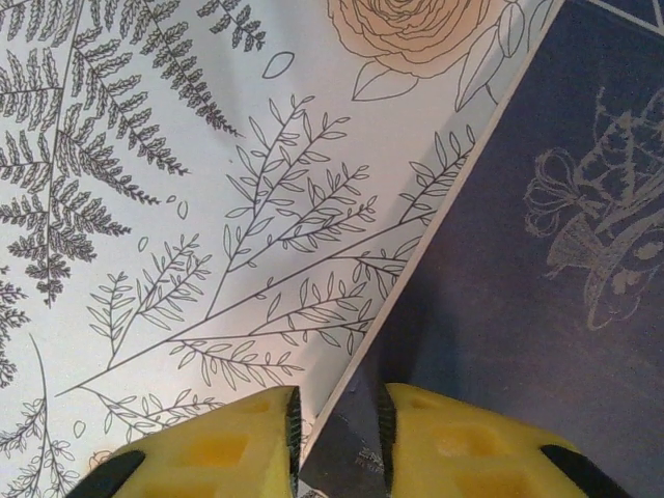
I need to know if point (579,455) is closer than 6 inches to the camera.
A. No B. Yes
B. Yes
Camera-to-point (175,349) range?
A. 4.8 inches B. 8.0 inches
A. 4.8 inches
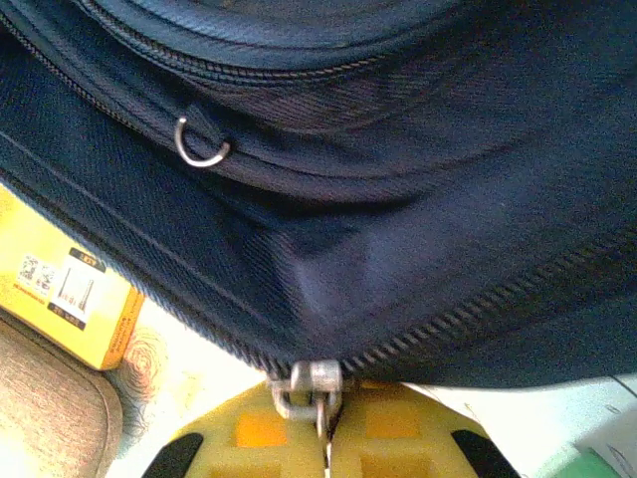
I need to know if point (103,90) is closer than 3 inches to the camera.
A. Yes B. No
B. No
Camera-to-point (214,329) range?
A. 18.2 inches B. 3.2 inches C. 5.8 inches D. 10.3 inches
B. 3.2 inches
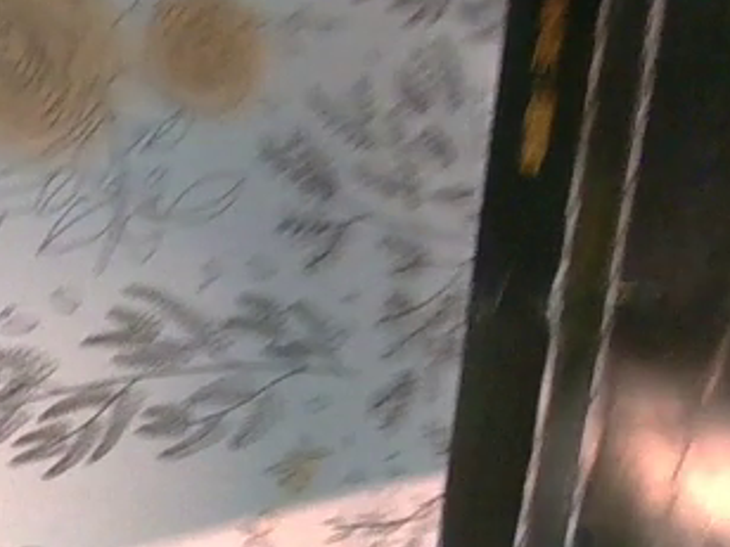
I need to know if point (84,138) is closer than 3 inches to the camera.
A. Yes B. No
B. No
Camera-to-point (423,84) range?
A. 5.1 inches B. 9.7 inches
B. 9.7 inches
